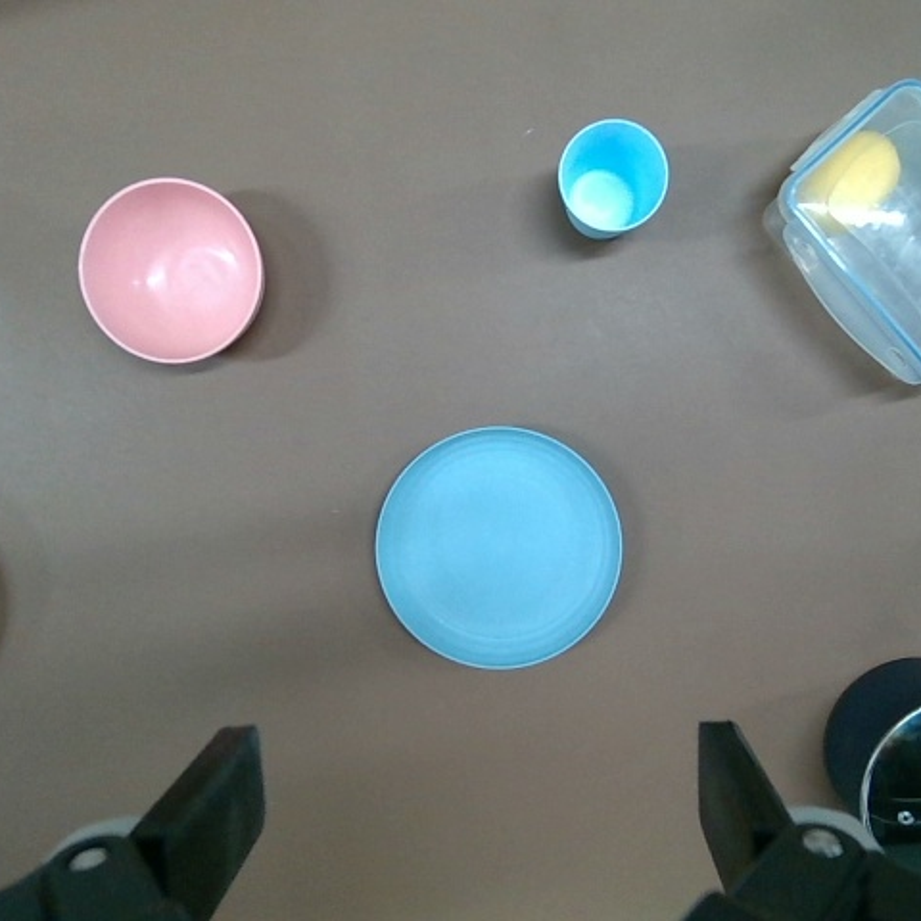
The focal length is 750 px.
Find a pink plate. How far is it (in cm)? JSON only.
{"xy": [171, 267], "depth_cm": 58.9}
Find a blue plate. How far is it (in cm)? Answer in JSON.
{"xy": [499, 528], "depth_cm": 62.2}
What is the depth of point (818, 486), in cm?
62.3
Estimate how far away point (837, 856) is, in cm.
10.0
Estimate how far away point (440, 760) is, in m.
0.642
